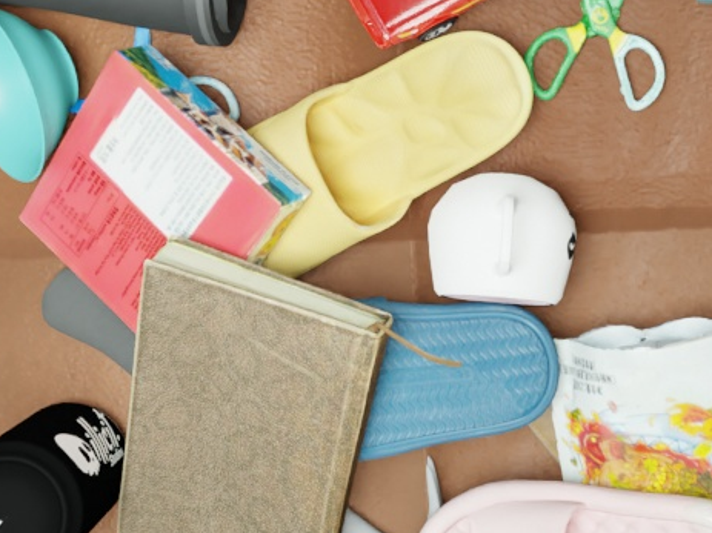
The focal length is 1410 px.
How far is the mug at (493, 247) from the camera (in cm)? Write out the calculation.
Edge pixels: (427, 239), (576, 239)
Actual size ≈ 9.0 cm
Apparent size = 576 − 427 = 149 px
Distance = focal length × actual size ÷ apparent size = 1410 × 9.0 ÷ 149 = 85.2 cm
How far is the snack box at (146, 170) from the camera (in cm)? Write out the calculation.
Edge pixels: (83, 101), (254, 258)
Actual size ≈ 14.3 cm
Apparent size = √((254 − 83)² + (258 − 101)²) = 232 px
Distance = focal length × actual size ÷ apparent size = 1410 × 14.3 ÷ 232 = 86.9 cm
